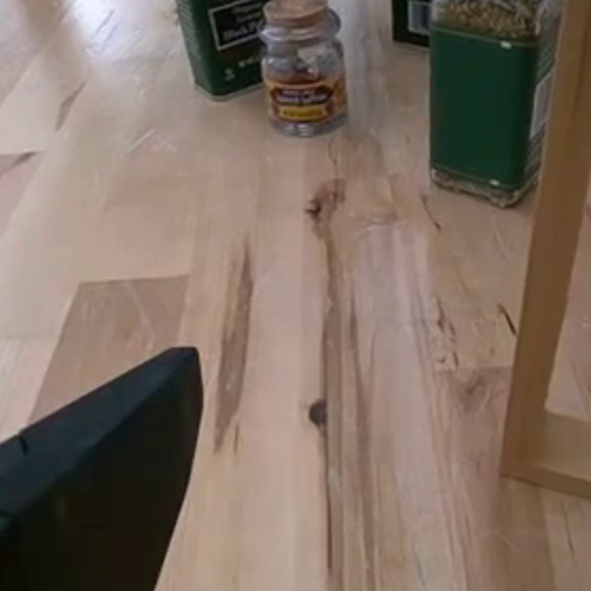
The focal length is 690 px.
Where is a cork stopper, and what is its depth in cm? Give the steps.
Position in the image: (297, 9)
Opposite edges: (263, 9), (327, 9)
Size in pixels = 327 − 263 = 64 px
Actual size ≈ 3.0 cm
Depth = focal length × actual size ÷ size in pixels = 690 × 3.0 ÷ 64 = 32.3 cm
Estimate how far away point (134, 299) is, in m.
0.261
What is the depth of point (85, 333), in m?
0.249
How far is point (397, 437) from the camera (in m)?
0.206
